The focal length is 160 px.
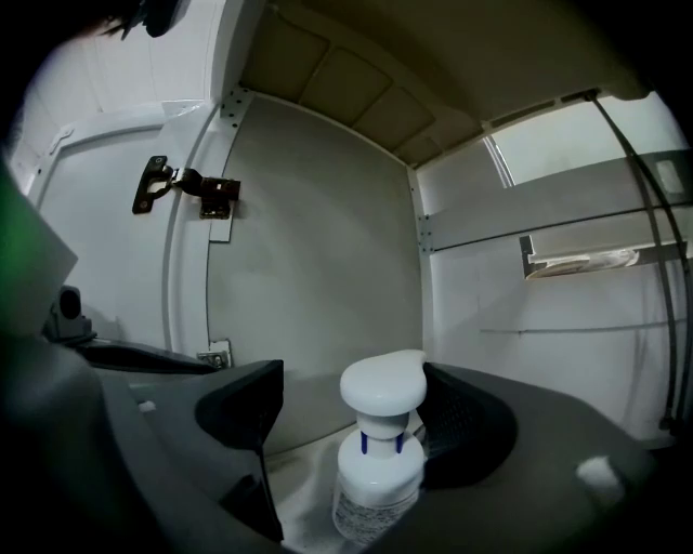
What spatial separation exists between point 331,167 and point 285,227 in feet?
0.43

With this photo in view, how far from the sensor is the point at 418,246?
332 millimetres

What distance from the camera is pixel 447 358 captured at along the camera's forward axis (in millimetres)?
313

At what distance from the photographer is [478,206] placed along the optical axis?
0.25 m

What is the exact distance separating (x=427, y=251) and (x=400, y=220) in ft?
0.33

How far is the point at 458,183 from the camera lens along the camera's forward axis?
290 mm

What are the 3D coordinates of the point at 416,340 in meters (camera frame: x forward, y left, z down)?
(0.304, -0.139, 0.122)

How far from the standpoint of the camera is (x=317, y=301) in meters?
0.20

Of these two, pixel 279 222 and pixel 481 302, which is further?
pixel 481 302

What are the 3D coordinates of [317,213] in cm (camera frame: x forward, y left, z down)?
(20.5, 3.9, -8.7)

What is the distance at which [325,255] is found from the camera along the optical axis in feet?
0.68

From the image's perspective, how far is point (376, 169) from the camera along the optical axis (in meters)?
0.28

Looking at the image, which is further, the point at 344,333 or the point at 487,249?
the point at 487,249

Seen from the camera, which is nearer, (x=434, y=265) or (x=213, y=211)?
(x=213, y=211)

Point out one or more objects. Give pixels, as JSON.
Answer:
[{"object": "white pump bottle", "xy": [379, 460]}]

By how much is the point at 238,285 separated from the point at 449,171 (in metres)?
0.46

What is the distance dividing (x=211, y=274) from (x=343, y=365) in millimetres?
191

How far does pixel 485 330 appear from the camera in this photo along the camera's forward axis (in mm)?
255
